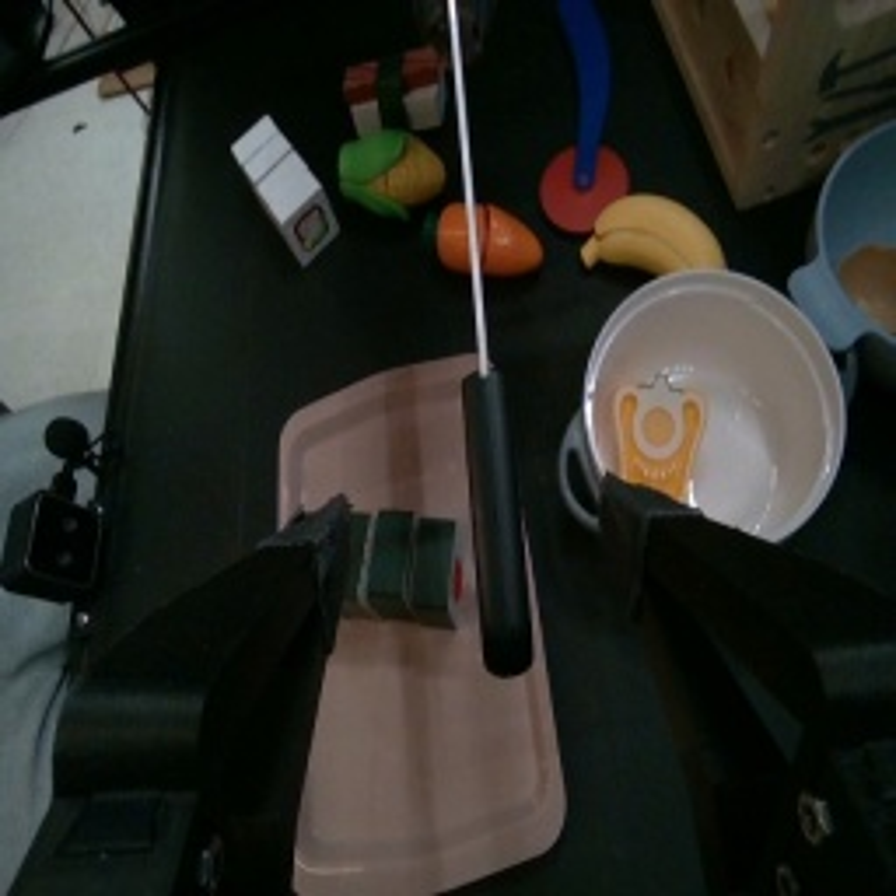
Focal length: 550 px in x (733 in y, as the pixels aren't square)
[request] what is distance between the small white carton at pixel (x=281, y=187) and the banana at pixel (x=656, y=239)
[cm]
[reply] 28.6 cm
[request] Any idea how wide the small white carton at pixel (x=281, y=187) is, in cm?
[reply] 4.2 cm
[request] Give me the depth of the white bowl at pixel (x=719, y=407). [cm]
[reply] 30.4 cm
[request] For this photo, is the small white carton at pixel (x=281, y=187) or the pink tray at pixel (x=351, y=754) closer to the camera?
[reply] the pink tray
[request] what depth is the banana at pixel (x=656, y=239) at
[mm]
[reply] 341 mm
